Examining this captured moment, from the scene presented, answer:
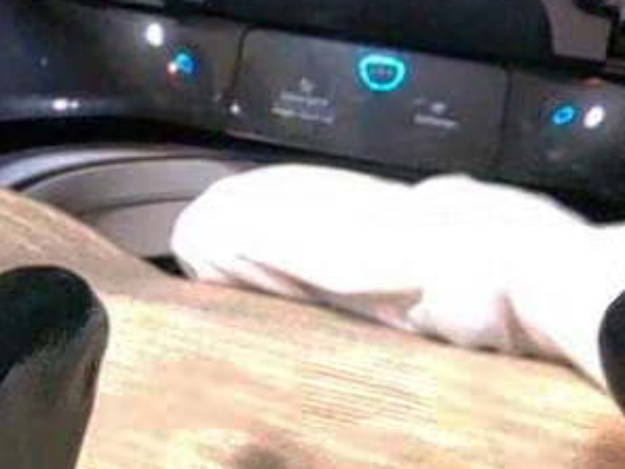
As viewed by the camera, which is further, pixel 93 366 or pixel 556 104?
pixel 556 104

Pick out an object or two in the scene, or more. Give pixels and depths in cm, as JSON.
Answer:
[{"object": "white garment", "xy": [471, 263], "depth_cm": 16.7}]

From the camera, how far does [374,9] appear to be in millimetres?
553

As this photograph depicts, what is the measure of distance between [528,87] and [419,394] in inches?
16.44

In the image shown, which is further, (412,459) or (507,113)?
(507,113)

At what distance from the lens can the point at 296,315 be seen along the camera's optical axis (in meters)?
0.18

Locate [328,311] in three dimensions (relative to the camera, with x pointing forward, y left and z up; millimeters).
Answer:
(187, -3, -17)

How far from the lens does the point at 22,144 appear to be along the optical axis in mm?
547

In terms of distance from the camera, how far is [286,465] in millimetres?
160

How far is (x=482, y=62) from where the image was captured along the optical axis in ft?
1.79

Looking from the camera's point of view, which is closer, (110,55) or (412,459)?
(412,459)

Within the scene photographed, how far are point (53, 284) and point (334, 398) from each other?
0.08 meters

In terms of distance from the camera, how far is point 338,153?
0.59m

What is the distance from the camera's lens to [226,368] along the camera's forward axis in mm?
168

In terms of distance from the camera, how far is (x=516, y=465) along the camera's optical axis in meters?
0.15

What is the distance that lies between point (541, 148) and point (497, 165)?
0.03 metres

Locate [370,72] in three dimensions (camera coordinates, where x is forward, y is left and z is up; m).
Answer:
(0.568, -0.038, 0.107)

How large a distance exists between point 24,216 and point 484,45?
0.37m
